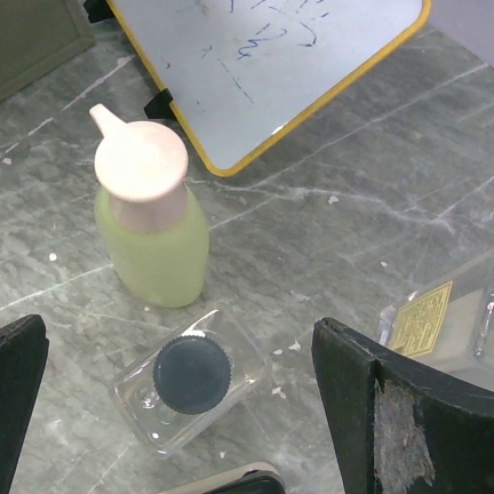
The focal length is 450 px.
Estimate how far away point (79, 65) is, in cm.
47.2
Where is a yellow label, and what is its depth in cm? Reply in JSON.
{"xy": [420, 319], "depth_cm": 30.3}
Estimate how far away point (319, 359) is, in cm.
14.3
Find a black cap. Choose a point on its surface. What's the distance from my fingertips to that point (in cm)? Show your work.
Where the fingertips would meet: at (186, 322), depth ≈ 14.9 cm
Black cap: at (191, 365), depth ≈ 20.0 cm
Forward = object depth − fingertip depth = 20.0 − 14.9 = 5.1 cm
Right of the fingertips ≈ 0.1 cm
Down from the fingertips ≈ 2.5 cm
Straight-line distance = √(forward² + right² + down²) = √(5.1² + 0.1² + 2.5²) = 5.7 cm
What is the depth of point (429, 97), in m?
0.47
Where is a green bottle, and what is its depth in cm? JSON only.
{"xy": [150, 220], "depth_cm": 24.7}
